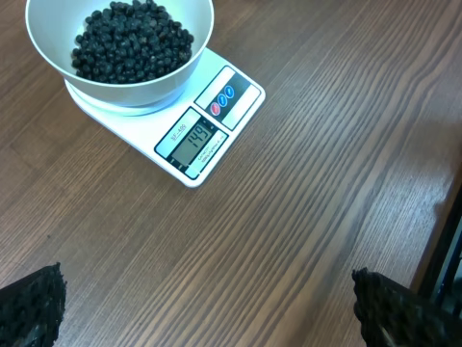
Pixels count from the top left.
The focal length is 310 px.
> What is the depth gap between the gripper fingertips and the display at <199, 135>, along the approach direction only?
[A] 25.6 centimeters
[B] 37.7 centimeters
[A]
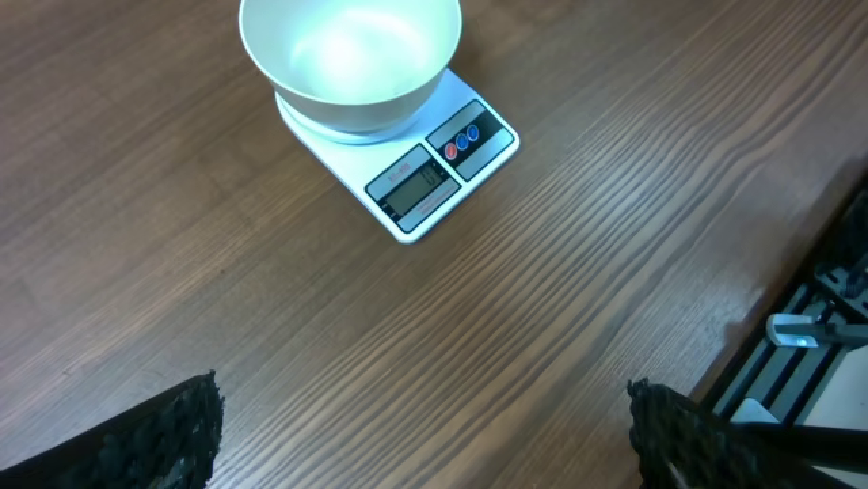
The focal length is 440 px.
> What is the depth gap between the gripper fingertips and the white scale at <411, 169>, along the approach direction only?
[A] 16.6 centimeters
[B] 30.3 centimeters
[B]
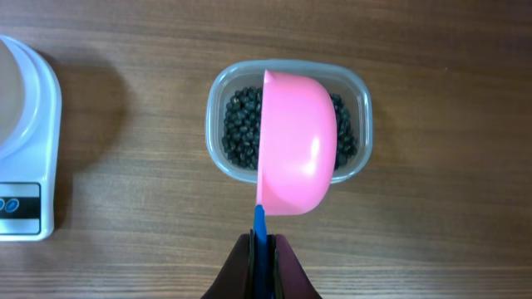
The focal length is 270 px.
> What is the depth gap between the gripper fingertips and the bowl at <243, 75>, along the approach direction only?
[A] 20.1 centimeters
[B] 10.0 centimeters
[A]
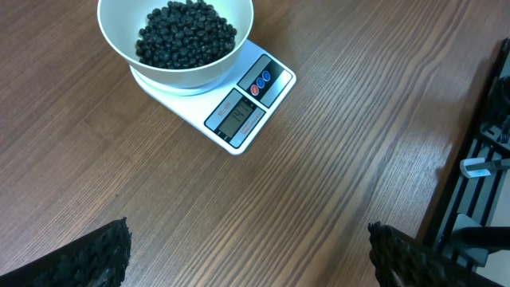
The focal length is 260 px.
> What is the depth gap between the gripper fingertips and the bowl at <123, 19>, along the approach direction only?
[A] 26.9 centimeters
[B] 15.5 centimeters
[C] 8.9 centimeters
[A]
